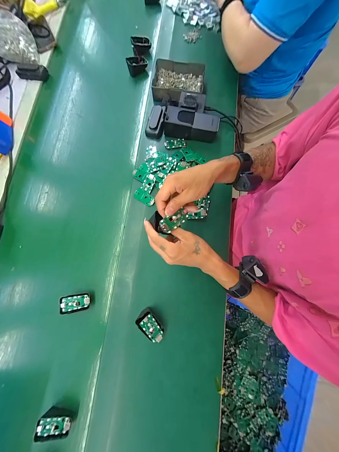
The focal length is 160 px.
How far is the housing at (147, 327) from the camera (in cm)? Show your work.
Edges: (140, 312), (160, 342)
Physical span ≈ 8.3 cm
Span in the image = √((160 − 140)² + (342 − 312)²) = 36 px
Distance = focal length × physical span ÷ span in the image = 160 × 8.3 ÷ 36 = 36.9 cm
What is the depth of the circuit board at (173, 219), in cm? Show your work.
Edges: (158, 229), (185, 214)
Physical span ≈ 6.1 cm
Span in the image = √((185 − 158)² + (229 − 214)²) = 31 px
Distance = focal length × physical span ÷ span in the image = 160 × 6.1 ÷ 31 = 31.5 cm
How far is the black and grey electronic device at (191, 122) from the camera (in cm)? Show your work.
Edges: (164, 120), (218, 129)
Physical span ≈ 16.3 cm
Span in the image = √((218 − 164)² + (129 − 120)²) = 55 px
Distance = focal length × physical span ÷ span in the image = 160 × 16.3 ÷ 55 = 47.4 cm
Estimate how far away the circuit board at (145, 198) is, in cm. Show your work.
Edges: (135, 191), (153, 204)
Physical span ≈ 6.5 cm
Span in the image = √((153 − 135)² + (204 − 191)²) = 22 px
Distance = focal length × physical span ÷ span in the image = 160 × 6.5 ÷ 22 = 47.3 cm
